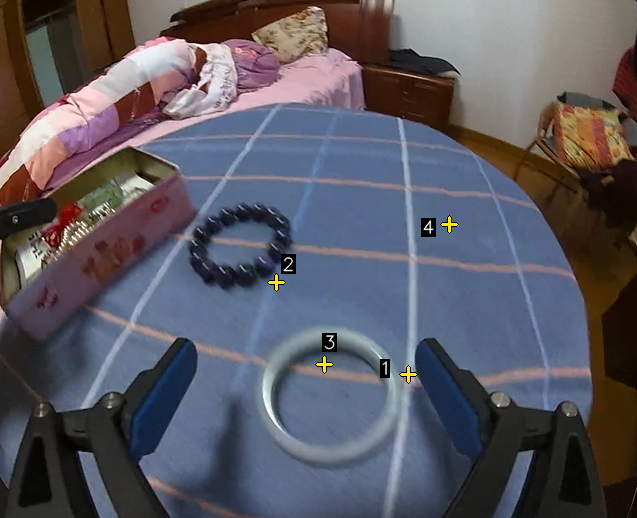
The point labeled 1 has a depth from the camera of 14.1cm.
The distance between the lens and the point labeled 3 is 14.9cm.
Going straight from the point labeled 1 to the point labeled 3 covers 4.7cm.
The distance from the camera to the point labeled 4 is 21.8cm.
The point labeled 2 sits 18.7cm from the camera.
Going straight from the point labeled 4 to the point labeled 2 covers 14.8cm.
